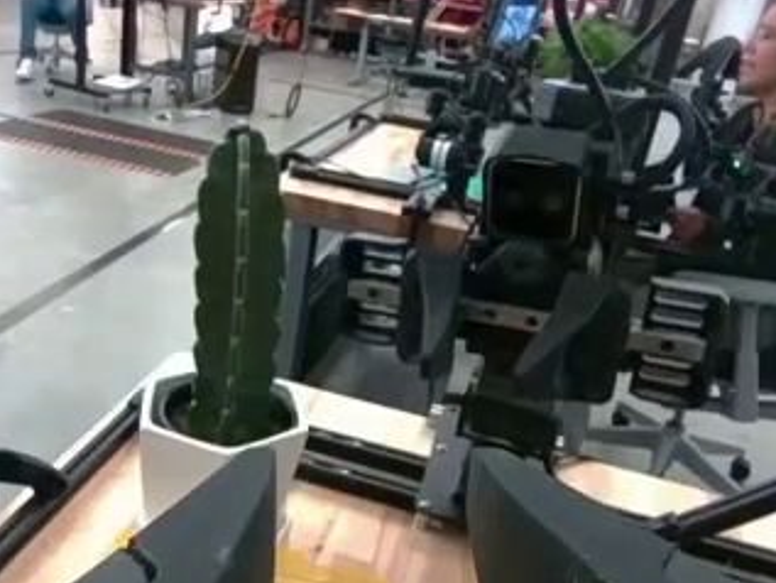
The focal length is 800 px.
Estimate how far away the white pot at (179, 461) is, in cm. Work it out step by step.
True span ≈ 12.4 cm
Edges: (140, 447), (302, 447)
Apparent span = 302 - 140 = 162 px
Distance = focal length × true span / apparent span = 800 × 12.4 / 162 = 61.2 cm
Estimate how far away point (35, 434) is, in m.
2.264
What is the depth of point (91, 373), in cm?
259.9
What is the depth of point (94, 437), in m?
0.796
